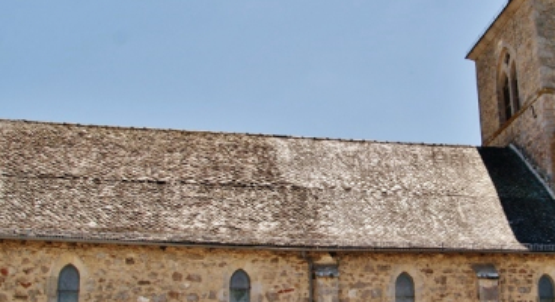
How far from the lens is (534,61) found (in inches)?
979

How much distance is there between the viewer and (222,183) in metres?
21.2

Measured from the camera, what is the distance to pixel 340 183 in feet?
72.5

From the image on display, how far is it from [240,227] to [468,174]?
317 inches

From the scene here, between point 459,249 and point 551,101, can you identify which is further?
point 551,101

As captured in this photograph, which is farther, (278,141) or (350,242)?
(278,141)

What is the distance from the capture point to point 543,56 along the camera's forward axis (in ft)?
80.9

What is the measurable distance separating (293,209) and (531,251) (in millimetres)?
6069

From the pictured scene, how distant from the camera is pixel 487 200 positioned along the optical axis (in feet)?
73.0

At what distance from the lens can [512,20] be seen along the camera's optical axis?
2704 cm

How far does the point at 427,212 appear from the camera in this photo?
21.1 meters

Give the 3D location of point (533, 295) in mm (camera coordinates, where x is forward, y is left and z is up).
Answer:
(19621, -6405, -3622)

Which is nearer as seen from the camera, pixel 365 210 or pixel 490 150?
pixel 365 210

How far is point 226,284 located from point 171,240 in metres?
1.67

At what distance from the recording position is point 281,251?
747 inches

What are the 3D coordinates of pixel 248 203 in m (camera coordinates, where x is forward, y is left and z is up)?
(20.45, 0.72, -1.31)

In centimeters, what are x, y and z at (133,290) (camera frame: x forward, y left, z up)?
(1832, 317, -310)

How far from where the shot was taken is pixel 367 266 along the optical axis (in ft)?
63.3

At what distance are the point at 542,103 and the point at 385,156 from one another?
16.8ft

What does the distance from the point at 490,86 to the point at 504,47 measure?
1697mm

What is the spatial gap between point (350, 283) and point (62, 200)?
7039 millimetres
